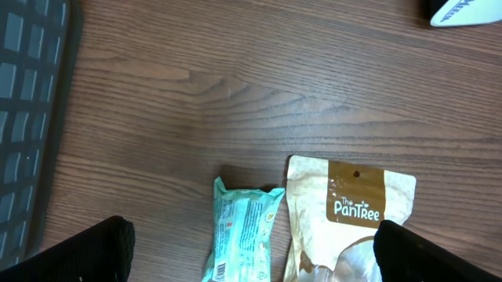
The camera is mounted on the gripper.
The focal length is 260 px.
Excluding the object nearer the right edge of the view, which one remains, the teal packet at (245,207) or the PanTree pouch at (343,196)? Format: JSON
Answer: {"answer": "the teal packet"}
Which way does the PanTree pouch at (343,196) slide in the picture if it's pulled toward the teal packet at (245,207), left or right? Format: JSON
Answer: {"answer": "left"}
